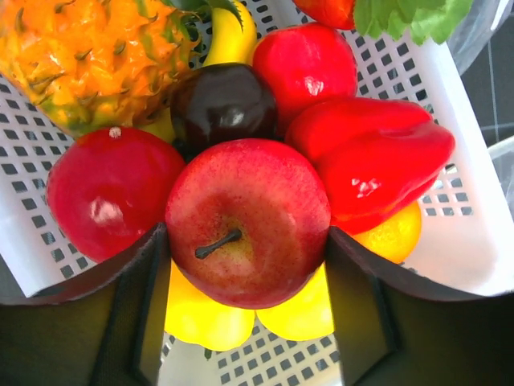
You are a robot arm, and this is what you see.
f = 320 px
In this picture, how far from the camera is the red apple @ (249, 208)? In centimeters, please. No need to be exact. 12
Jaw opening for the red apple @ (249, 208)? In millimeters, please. 68
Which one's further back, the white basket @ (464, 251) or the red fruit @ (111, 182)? white basket
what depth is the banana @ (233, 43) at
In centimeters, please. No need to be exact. 23
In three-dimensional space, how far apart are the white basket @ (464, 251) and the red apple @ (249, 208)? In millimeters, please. 174
